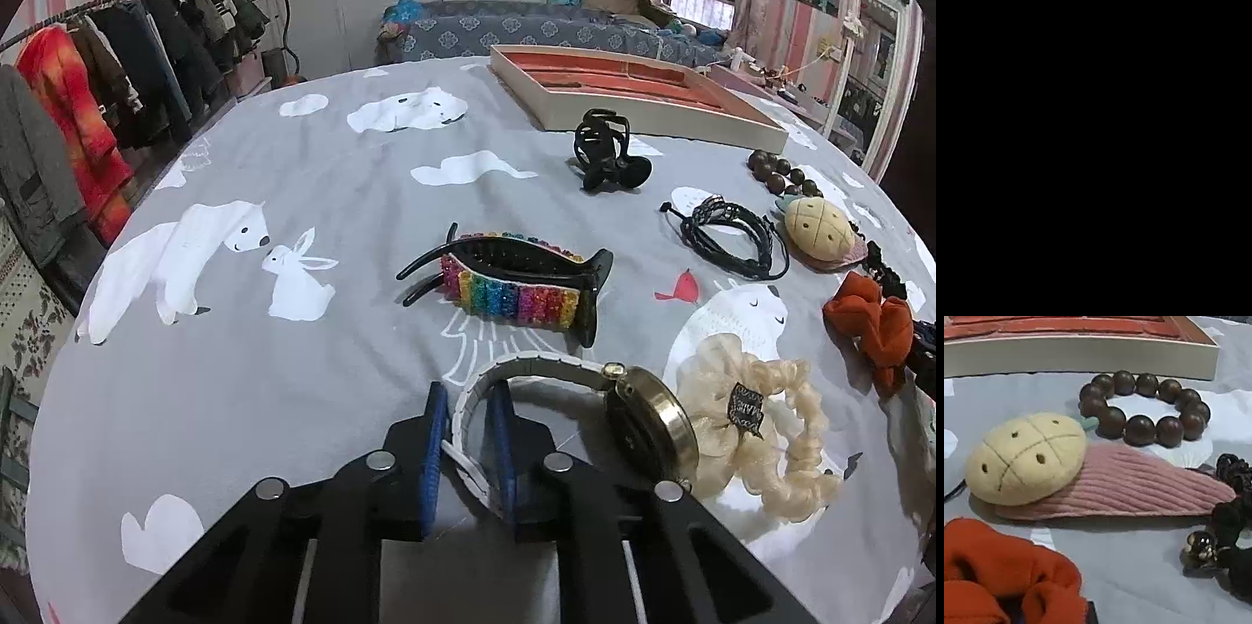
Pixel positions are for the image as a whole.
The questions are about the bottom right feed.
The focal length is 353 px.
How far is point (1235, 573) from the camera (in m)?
0.132
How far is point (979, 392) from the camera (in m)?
0.277
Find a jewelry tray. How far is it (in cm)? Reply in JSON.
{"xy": [1045, 360], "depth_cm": 28.9}
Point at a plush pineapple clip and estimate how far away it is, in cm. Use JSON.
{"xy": [1028, 460], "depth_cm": 14.5}
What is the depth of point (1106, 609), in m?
0.135
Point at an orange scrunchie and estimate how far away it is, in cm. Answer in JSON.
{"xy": [959, 608], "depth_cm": 9.6}
